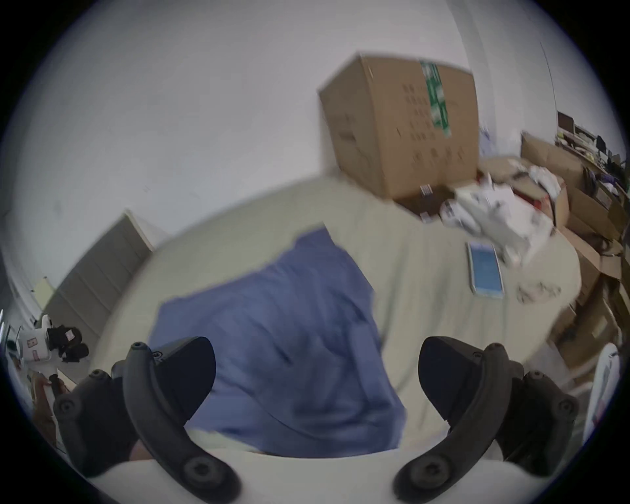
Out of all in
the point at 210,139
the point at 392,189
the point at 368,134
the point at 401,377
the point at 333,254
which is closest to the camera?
the point at 401,377

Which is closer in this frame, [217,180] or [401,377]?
[401,377]

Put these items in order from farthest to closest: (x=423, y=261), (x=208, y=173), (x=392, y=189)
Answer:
1. (x=208, y=173)
2. (x=392, y=189)
3. (x=423, y=261)

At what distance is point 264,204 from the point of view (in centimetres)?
89.9

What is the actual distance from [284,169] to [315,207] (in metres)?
0.519

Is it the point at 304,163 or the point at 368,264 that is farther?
the point at 304,163

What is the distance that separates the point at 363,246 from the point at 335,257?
0.084m

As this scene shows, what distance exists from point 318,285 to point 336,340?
12.8 centimetres

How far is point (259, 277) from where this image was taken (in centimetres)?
45.7

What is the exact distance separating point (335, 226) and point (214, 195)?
2.962 ft

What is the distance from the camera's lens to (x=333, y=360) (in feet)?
0.877

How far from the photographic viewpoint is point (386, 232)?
48.2 cm

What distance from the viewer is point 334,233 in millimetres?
539

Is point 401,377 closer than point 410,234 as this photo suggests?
Yes

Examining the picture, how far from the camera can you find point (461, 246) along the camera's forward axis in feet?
1.188

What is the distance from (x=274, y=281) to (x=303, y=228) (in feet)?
0.752

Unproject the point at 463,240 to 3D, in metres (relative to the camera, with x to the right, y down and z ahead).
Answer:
(0.378, -0.030, 0.375)

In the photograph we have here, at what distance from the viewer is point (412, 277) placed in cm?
34.8

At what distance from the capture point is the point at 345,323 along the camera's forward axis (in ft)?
1.025

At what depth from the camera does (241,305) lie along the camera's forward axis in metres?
0.398

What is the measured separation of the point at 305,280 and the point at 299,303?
59 mm

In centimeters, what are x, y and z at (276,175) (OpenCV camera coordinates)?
(-23.5, -47.2, 107.1)

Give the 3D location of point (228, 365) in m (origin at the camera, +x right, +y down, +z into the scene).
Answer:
(-0.164, 0.215, 0.287)
